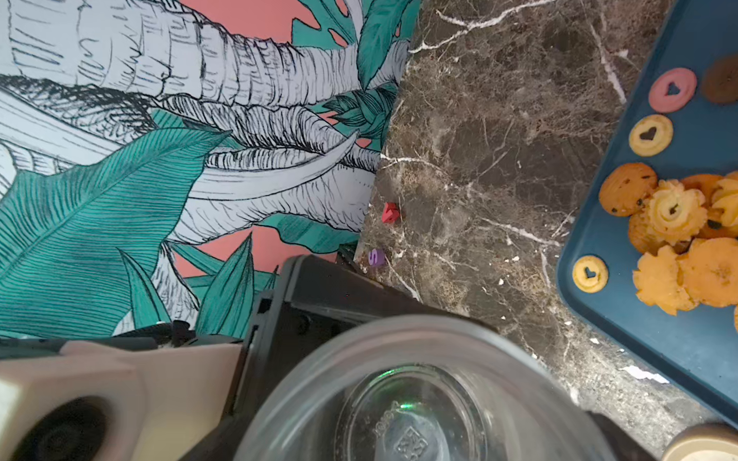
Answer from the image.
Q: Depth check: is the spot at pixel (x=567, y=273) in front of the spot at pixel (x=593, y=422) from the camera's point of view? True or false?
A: False.
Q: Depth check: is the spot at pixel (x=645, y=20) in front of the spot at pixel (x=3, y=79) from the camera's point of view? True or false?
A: True.
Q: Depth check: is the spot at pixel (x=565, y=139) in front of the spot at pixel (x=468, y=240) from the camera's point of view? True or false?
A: True.
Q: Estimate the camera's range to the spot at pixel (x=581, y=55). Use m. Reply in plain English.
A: It's about 0.308 m away.
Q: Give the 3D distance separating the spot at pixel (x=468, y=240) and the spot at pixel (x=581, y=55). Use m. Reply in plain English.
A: Approximately 0.212 m.
